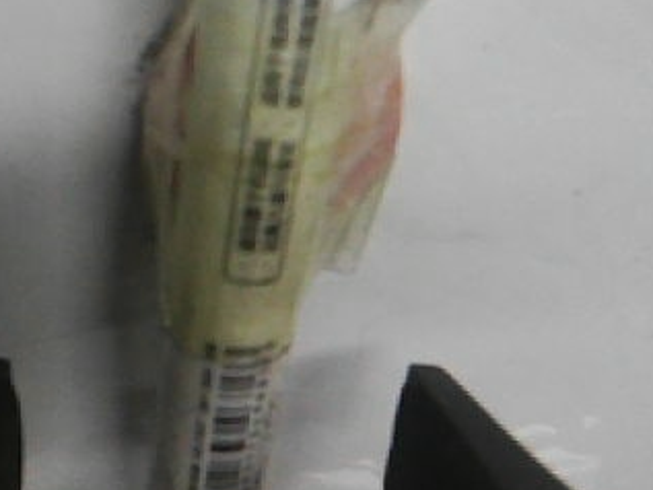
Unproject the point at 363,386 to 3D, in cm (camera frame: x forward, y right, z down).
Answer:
(15.0, 0.5, 2.0)

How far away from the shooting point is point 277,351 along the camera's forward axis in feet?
0.374

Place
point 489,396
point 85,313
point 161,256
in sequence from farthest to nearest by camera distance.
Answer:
point 489,396
point 85,313
point 161,256

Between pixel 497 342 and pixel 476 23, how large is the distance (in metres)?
0.050

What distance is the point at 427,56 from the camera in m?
0.122

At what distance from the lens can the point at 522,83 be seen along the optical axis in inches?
5.02

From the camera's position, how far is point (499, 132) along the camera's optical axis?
13.1 centimetres

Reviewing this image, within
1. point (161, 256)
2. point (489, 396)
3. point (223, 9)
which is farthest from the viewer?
point (489, 396)

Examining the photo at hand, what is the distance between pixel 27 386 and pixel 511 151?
0.232 ft

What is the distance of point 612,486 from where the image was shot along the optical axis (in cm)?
17.4

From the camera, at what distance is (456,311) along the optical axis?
14.6cm

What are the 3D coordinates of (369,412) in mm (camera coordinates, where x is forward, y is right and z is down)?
(153, 6, 24)

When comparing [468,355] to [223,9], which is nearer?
[223,9]

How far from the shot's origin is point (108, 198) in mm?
123

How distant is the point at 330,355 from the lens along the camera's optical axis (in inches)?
5.72

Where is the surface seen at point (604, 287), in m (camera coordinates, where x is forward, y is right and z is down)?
(0.150, 0.039, 0.006)

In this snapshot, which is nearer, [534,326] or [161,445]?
[161,445]

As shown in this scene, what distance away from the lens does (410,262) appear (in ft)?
0.458

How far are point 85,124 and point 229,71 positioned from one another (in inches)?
1.21

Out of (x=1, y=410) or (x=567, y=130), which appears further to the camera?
(x=567, y=130)

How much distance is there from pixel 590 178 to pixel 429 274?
0.024m

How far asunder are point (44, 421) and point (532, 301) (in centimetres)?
7.0
